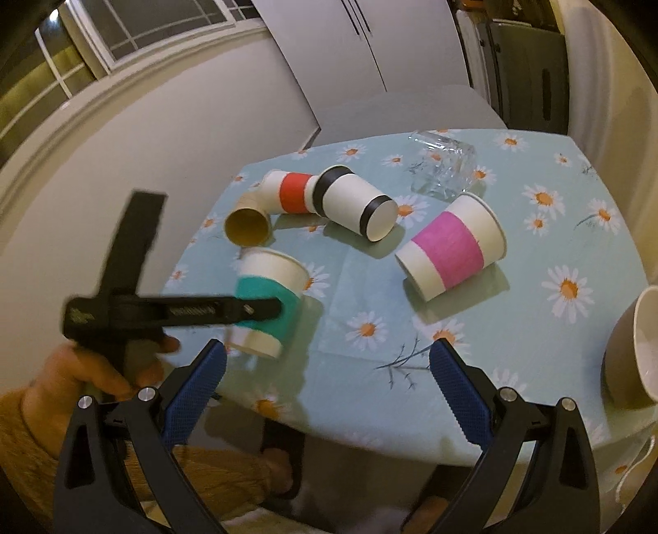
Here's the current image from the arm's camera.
Of the surface at (518,123) and the surface at (188,372), nearest the camera position is the surface at (188,372).
The Euclidean distance from the surface at (188,372) to the surface at (322,255) measures 253 millimeters.
The depth gap between the surface at (469,422) and the farther surface at (462,357) is 120 millimeters.
